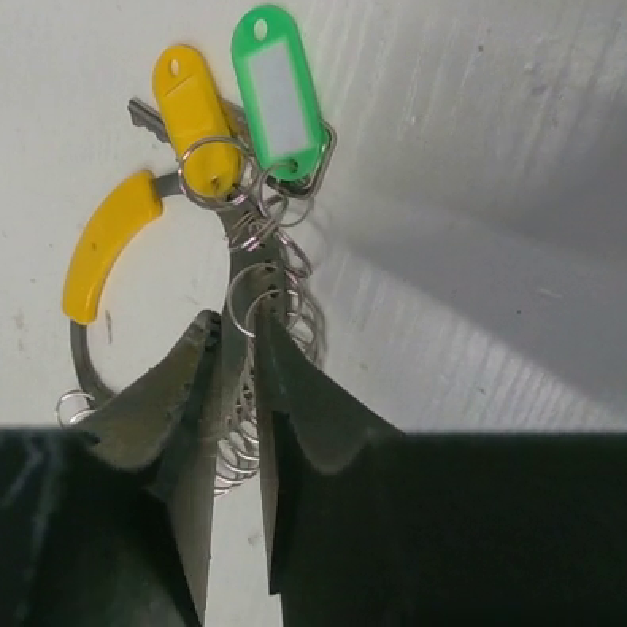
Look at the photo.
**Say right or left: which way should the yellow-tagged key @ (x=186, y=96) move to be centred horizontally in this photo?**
Right

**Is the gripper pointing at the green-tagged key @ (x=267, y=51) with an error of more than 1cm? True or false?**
True

